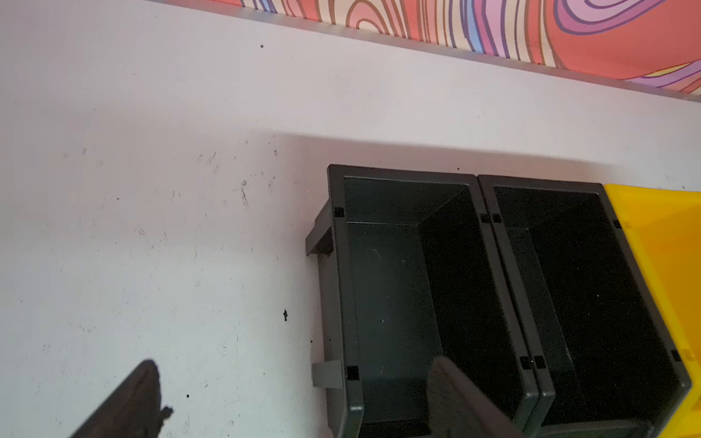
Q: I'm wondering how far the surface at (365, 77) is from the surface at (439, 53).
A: It's about 13.9 cm.
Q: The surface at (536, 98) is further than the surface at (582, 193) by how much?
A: About 17.0 cm.
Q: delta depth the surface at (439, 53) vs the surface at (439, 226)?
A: Roughly 16.7 cm.
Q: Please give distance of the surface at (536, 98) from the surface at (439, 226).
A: approx 28.0 cm
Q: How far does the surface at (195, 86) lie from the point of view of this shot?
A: Roughly 33.1 cm from the viewpoint.
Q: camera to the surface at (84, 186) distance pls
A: The depth is 26.5 cm.
